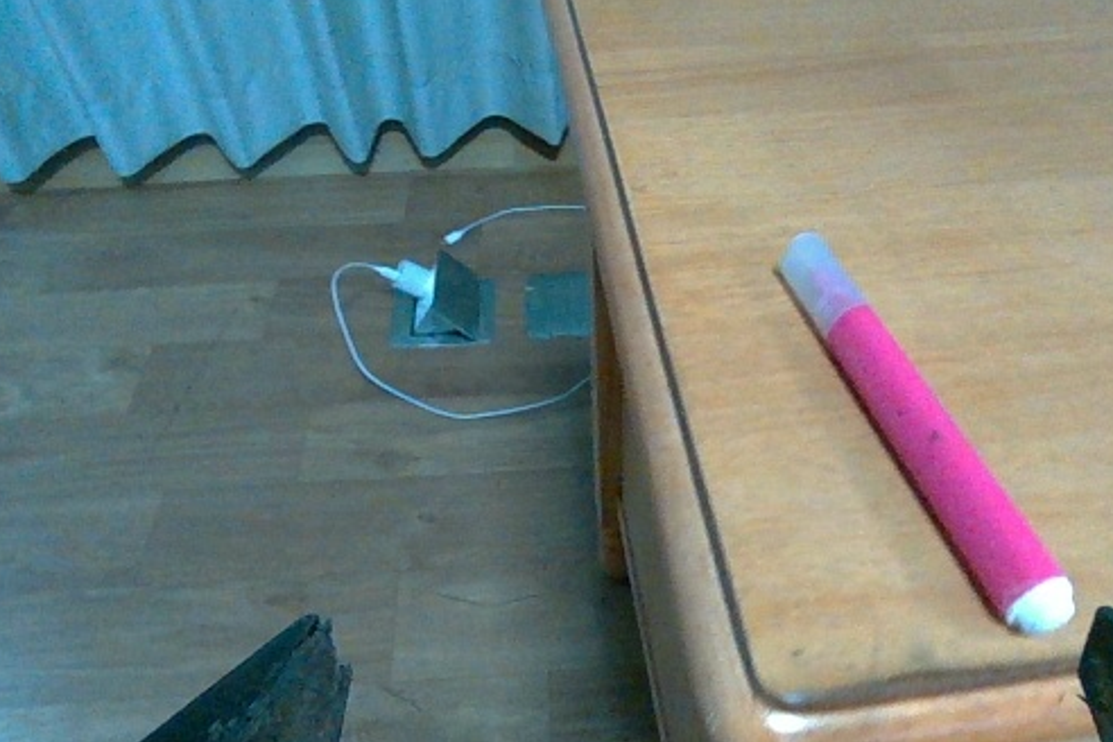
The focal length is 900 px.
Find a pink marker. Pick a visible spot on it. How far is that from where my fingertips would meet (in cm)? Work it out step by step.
Where the fingertips would meet: pixel (692, 663), depth ≈ 10.2 cm
Pink marker: pixel (1019, 580), depth ≈ 19.2 cm
Forward = object depth − fingertip depth = 19.2 − 10.2 = 9.0 cm
Right of the fingertips ≈ 7.8 cm
Down from the fingertips ≈ 0.1 cm
Total distance = √(forward² + right² + down²) = √(9.0² + 7.8² + 0.1²) = 11.9 cm
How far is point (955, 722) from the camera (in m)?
0.19
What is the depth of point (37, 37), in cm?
109.9
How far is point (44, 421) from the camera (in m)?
0.95
